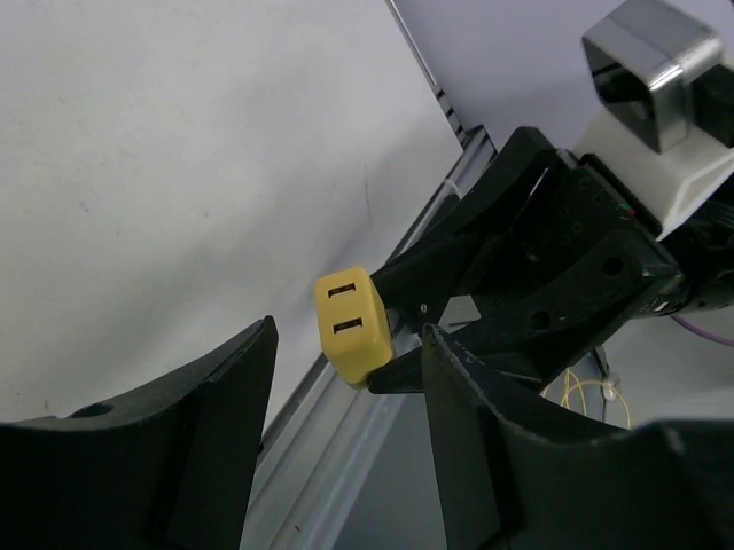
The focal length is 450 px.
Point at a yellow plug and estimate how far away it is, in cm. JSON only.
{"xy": [352, 315], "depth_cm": 18.8}
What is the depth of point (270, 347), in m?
0.142
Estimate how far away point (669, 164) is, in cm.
16.3
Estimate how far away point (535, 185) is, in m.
0.202
